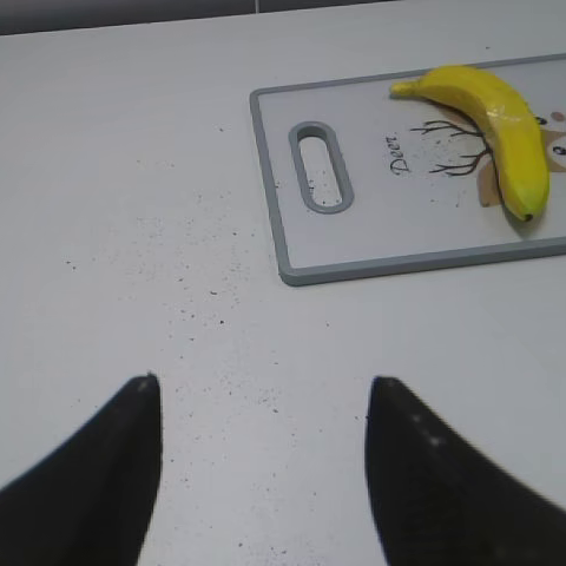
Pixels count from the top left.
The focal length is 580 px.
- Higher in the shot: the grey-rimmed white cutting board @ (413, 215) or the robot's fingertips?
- the grey-rimmed white cutting board @ (413, 215)
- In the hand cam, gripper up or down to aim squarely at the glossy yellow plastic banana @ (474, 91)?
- up
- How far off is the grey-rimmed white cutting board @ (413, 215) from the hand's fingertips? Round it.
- 34 cm
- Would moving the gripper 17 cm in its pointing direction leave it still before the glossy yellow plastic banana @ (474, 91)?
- yep
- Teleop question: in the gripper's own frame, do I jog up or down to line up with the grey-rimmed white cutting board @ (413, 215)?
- down
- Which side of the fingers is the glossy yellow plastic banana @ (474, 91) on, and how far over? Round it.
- right 18 cm
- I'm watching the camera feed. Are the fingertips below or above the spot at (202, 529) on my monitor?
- above
